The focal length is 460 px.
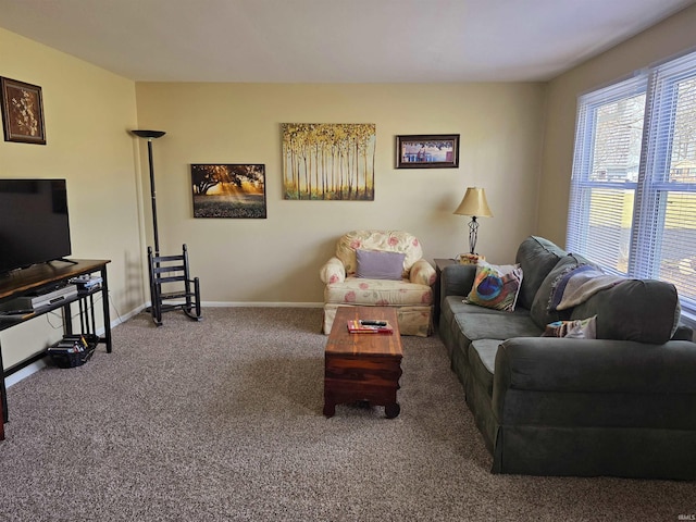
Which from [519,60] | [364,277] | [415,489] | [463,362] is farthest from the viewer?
[364,277]

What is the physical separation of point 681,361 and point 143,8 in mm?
3342

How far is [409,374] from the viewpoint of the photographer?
3383 mm

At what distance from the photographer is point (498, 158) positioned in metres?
4.86

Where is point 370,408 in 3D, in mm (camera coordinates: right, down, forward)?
(140, 926, 2869)

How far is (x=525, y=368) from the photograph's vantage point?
2086 millimetres

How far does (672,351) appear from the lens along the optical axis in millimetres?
2064

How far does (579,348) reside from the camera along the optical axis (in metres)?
2.11

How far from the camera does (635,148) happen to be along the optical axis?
3227 mm

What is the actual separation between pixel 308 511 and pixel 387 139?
12.4ft

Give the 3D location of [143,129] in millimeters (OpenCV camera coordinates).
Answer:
(-2131, -1362, 4746)

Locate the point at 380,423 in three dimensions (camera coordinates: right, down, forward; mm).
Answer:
(190, 960, 2697)

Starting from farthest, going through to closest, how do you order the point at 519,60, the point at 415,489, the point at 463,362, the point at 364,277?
the point at 364,277
the point at 519,60
the point at 463,362
the point at 415,489

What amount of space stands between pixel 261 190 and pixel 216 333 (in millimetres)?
1604

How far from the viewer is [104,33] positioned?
10.3ft

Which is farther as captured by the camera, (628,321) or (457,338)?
(457,338)

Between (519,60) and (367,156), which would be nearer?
(519,60)

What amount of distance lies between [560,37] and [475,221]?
2.05 m

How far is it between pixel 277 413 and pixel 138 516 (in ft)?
3.21

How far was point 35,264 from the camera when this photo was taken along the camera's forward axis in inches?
127

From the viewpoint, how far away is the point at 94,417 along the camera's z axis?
109 inches

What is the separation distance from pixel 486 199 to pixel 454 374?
2216mm
